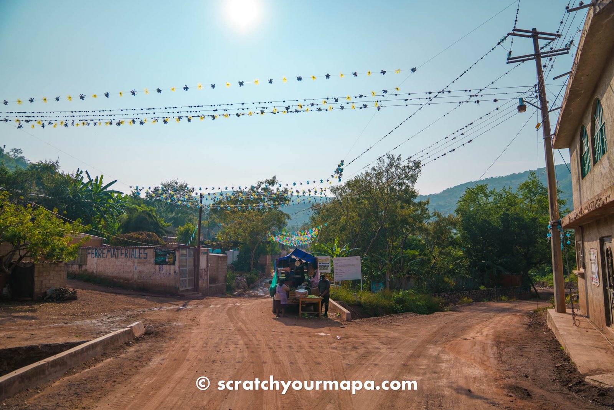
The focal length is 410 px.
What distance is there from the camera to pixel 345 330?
12812mm

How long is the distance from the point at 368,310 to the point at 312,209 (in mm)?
28091

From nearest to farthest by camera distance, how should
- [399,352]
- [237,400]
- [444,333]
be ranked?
[237,400] → [399,352] → [444,333]

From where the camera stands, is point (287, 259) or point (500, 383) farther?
point (287, 259)

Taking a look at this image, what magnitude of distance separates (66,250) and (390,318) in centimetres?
1300

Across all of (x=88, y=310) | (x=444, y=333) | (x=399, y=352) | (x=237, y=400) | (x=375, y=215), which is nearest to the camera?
(x=237, y=400)

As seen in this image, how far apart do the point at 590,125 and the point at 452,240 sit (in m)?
23.1

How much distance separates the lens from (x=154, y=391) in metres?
6.58

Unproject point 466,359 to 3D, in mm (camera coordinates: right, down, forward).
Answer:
(3385, 3267, 8758)

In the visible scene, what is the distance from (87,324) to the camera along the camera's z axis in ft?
38.3

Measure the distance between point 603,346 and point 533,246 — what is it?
25.0 metres

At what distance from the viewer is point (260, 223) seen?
138 feet

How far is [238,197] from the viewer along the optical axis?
27.6 m

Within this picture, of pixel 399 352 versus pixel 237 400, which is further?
pixel 399 352

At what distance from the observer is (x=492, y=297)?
29.5m

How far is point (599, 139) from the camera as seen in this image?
1038 cm

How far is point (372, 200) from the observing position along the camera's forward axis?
1214 inches

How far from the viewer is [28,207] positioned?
16328 mm

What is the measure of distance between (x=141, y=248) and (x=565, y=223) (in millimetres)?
22327

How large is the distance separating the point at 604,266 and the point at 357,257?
1141cm

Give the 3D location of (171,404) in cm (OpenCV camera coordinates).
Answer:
(-197, 290, 602)

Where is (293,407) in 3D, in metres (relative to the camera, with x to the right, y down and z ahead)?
(-0.20, 2.93, 5.97)

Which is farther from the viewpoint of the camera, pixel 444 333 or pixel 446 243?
pixel 446 243
